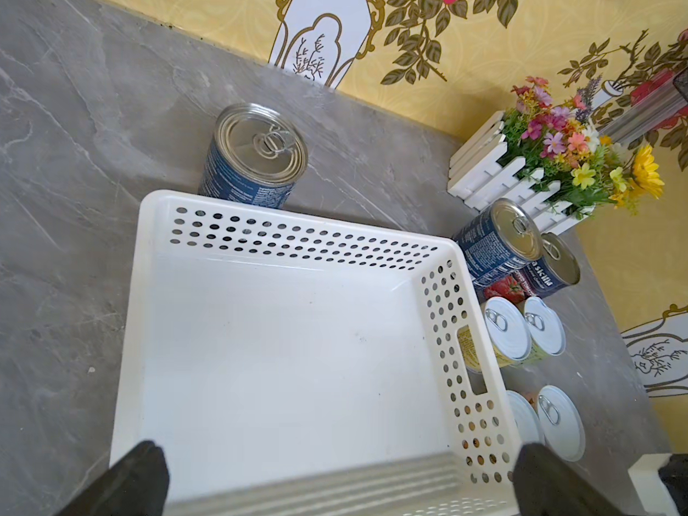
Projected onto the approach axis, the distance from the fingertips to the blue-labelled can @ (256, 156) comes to 26.0 cm.
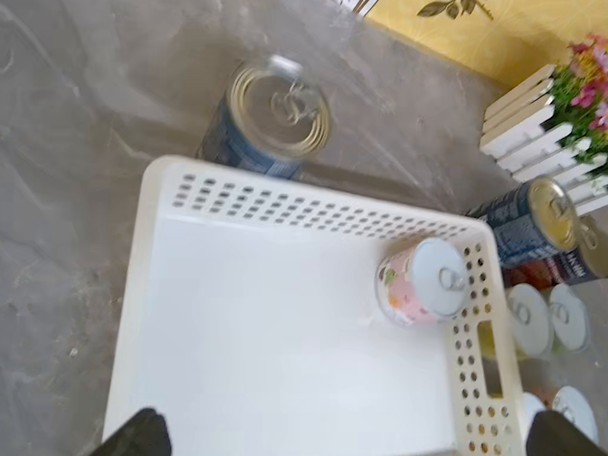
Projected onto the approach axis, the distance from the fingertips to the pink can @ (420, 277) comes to 25.5 cm.
